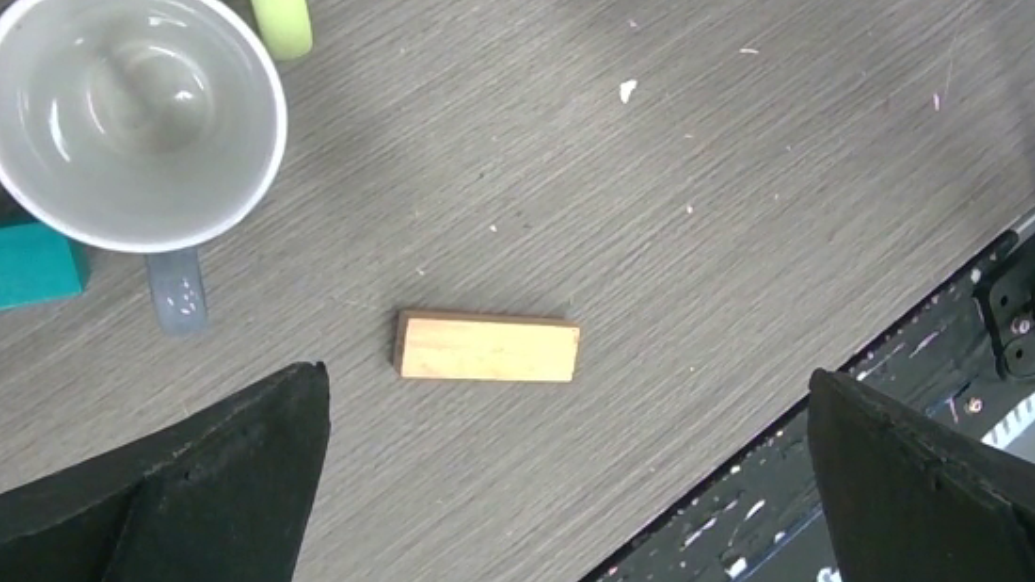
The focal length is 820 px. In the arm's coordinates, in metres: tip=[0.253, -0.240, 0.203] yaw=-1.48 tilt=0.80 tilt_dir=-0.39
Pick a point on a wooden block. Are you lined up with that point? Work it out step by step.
Wooden block: pixel (488, 347)
Spot straight below the gripper: (363, 249)
Error right in the image ≈ 0.045 m
Error up in the image ≈ -0.041 m
Image right, in the arm's axes = (cos(yaw), sin(yaw)) = (cos(-1.48), sin(-1.48)) = (0.091, -0.996)
Image up, in the arm's axes = (-sin(yaw), cos(yaw)) = (0.996, 0.091)
Move = error right · image right + error up · image up = 0.045 · (0.091, -0.996) + (-0.041) · (0.996, 0.091) = (-0.037, -0.049) m
Target = tip + move = (0.253, -0.240) + (-0.037, -0.049) = (0.216, -0.289) m
Length of the move = √((-0.037)² + (-0.049)²) = 0.061 m
Lined up (within 0.02 m)? 0.061 ≥ 0.02, so no
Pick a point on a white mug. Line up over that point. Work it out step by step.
White mug: pixel (130, 108)
Spot straight below the gripper: (363, 249)
Error right in the image ≈ -0.075 m
Error up in the image ≈ 0.053 m
Image right, in the arm's axes = (cos(yaw), sin(yaw)) = (cos(-1.48), sin(-1.48)) = (0.091, -0.996)
Image up, in the arm's axes = (-sin(yaw), cos(yaw)) = (0.996, 0.091)
Move = error right · image right + error up · image up = -0.075 · (0.091, -0.996) + 0.053 · (0.996, 0.091) = (0.046, 0.080) m
Target = tip + move = (0.253, -0.240) + (0.046, 0.080) = (0.299, -0.160) m
Length of the move = √(0.046² + 0.080²) = 0.092 m
Lined up before moving (within 0.02 m)? 0.092 ≥ 0.02, so no
